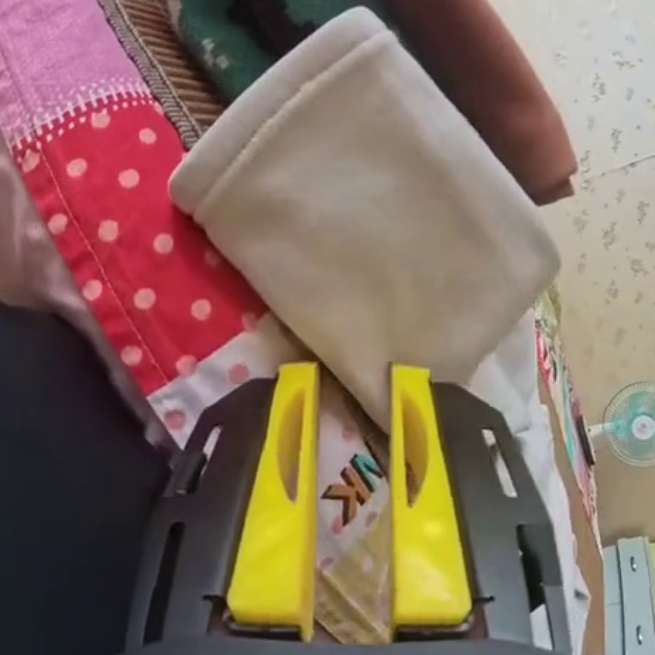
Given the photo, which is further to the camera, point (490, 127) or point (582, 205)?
point (582, 205)

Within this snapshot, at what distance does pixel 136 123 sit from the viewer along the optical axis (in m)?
0.162

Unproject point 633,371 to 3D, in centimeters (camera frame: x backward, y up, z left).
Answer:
(-162.6, -18.5, -153.5)

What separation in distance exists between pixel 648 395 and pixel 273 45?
6.395 feet

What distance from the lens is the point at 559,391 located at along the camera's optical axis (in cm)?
128.1

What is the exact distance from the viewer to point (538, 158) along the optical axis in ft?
0.558

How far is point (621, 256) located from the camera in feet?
4.865

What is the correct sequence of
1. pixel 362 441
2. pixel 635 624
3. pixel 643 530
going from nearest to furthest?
pixel 362 441
pixel 635 624
pixel 643 530

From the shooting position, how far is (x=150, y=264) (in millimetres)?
158

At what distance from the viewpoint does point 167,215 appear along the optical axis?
0.538 ft

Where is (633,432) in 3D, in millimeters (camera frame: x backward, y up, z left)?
(-1430, -446, -1390)

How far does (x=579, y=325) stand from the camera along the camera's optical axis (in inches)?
66.14

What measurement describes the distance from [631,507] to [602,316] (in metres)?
1.359

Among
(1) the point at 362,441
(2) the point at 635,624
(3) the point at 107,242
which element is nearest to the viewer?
(3) the point at 107,242

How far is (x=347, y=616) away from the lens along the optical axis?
19.1cm

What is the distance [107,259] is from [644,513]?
9.700ft

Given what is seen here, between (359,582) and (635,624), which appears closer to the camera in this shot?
(359,582)

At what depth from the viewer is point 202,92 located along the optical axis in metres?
0.202

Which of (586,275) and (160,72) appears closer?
(160,72)

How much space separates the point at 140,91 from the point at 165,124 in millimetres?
24

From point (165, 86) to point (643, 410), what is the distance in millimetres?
1999

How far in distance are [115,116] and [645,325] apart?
2.116 meters

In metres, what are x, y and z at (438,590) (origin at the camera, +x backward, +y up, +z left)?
(-0.058, -0.046, -0.019)
